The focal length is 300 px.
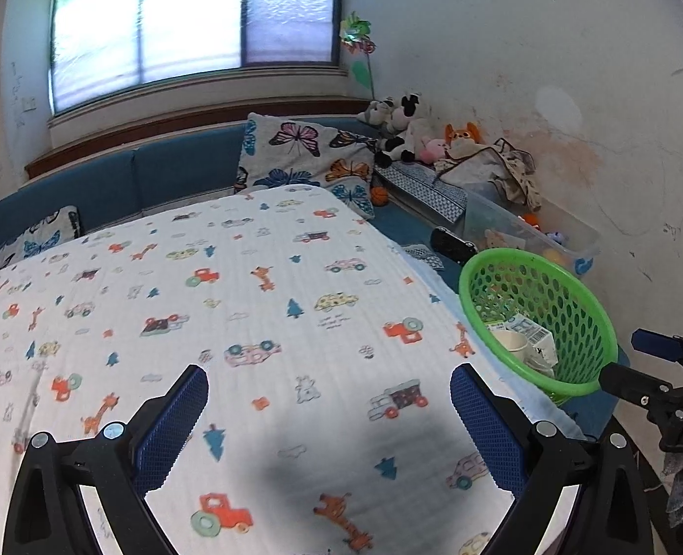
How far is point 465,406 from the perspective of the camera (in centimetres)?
9.5

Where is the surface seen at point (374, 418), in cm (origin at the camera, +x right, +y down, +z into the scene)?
(2.8, 11.4, 22.4)

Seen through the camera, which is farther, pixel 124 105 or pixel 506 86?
pixel 124 105

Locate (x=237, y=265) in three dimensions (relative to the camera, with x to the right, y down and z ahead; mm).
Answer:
(-137, -16, 383)

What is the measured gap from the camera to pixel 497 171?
3.054ft

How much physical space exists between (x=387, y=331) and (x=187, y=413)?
0.787ft

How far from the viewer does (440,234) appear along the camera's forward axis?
0.970m

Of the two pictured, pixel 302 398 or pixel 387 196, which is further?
pixel 387 196

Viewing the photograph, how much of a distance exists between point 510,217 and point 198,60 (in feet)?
6.392

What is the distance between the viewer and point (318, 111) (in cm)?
148.3

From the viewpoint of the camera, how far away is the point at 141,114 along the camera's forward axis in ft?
4.404

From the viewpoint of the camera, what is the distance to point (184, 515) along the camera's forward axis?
14.1 centimetres

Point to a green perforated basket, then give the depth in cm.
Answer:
(578, 302), 38.3 cm

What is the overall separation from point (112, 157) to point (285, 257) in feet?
3.663

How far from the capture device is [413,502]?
16.7 cm

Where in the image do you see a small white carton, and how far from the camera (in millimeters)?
[537, 336], 387 millimeters

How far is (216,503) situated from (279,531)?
0.049 m

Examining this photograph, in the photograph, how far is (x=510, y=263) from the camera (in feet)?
1.451

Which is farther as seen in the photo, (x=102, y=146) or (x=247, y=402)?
(x=102, y=146)

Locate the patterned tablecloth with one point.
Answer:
(210, 322)
